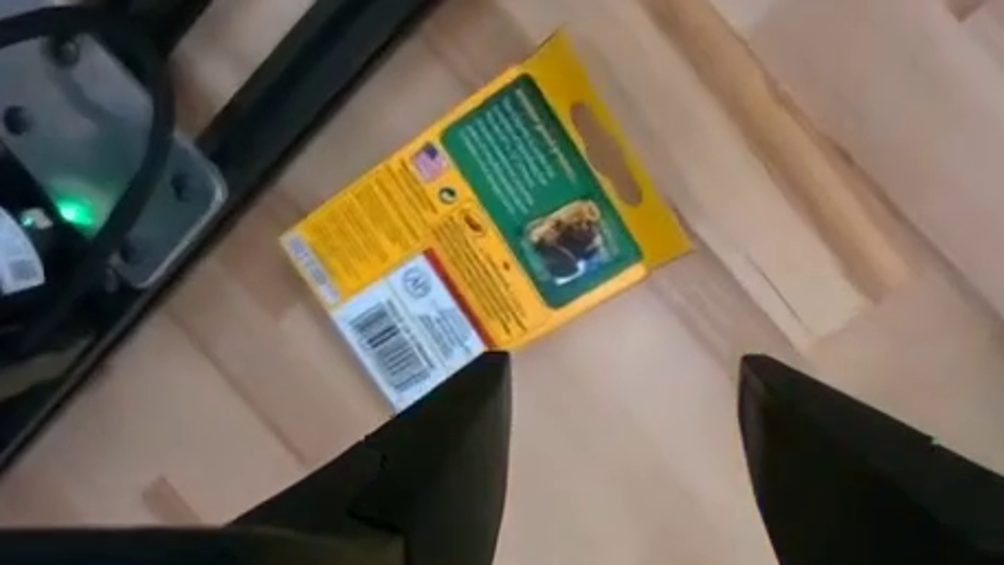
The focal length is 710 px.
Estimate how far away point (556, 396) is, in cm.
24.5
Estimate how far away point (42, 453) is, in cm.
27.4
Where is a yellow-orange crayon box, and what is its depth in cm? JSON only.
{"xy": [506, 220], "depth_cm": 22.2}
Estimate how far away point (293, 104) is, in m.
0.215
